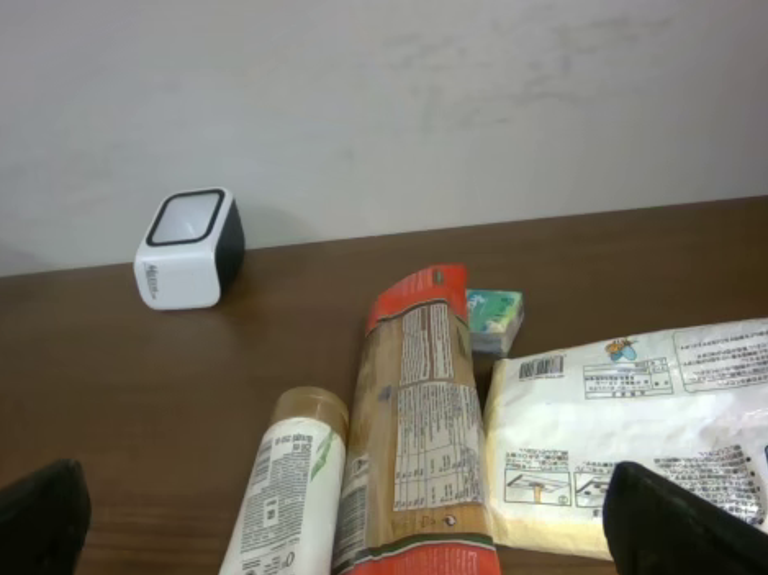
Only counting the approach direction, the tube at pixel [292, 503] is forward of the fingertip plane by 11.4 centimetres.
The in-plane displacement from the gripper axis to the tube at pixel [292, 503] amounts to 2.5 centimetres to the left and 12.3 centimetres down.
